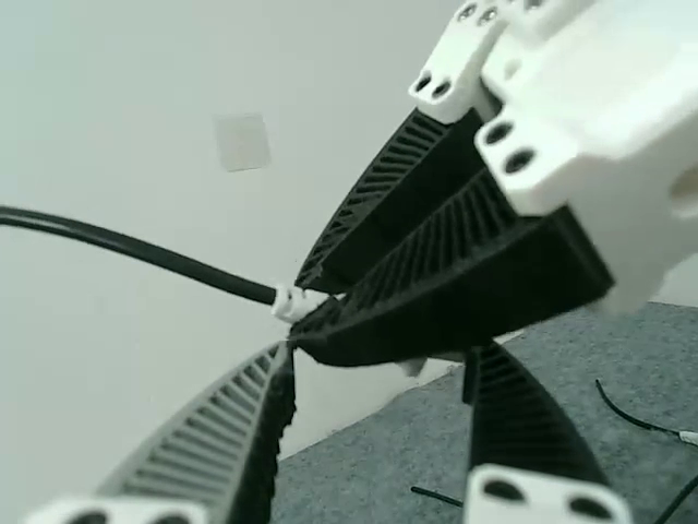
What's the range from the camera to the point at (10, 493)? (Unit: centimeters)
45.2cm.
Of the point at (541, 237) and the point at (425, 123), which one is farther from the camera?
The point at (425, 123).
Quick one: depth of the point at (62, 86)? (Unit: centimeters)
45.5cm.
